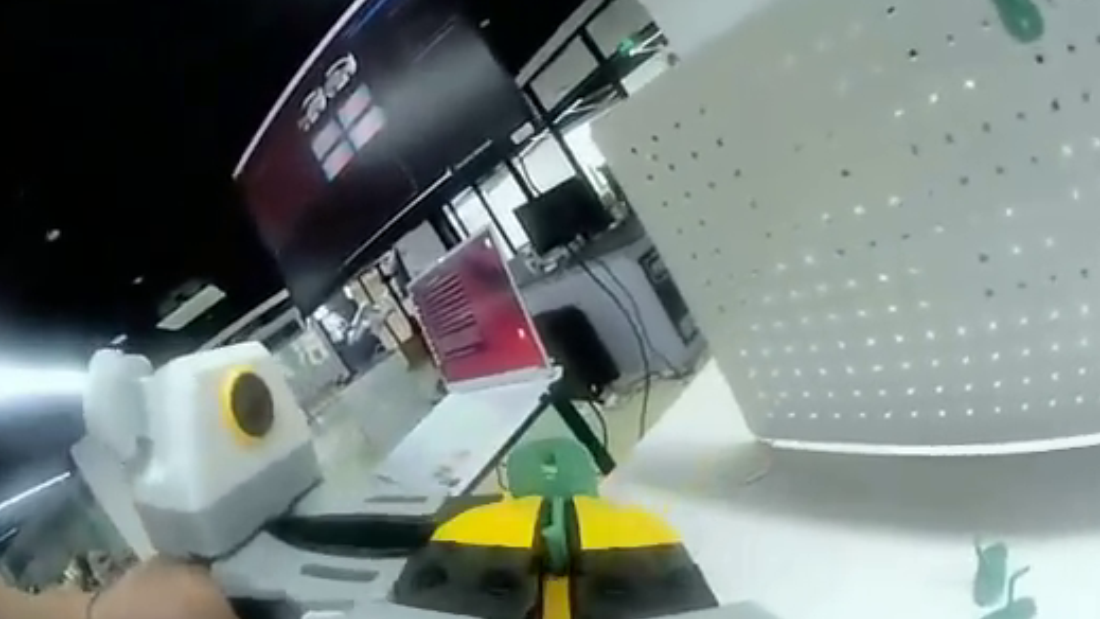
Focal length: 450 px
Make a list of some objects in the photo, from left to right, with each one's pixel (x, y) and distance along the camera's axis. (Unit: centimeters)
- black office chair: [566, 333]; 265.5 cm
- black computer monitor: [571, 208]; 297.3 cm

